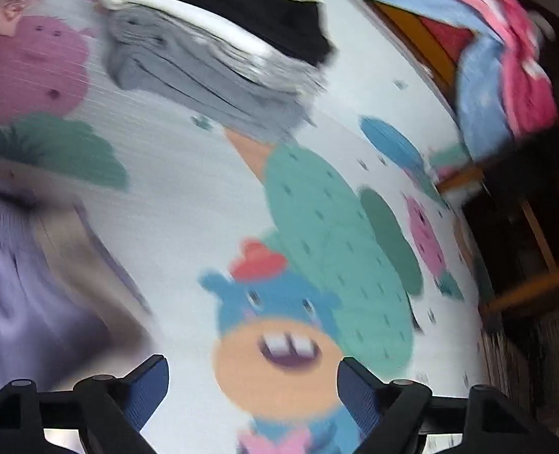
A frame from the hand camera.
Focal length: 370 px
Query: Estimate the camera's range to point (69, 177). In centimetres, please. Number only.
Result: 26.5
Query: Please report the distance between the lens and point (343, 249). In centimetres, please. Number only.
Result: 48.2
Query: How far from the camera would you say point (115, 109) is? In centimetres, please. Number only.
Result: 33.1
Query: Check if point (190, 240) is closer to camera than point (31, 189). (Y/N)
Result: N
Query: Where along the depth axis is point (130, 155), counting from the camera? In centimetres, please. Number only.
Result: 31.8
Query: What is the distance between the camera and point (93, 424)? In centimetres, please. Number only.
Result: 6.0
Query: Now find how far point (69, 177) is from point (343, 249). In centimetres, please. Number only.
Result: 34.1
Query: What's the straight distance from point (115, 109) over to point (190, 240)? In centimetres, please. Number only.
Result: 15.4
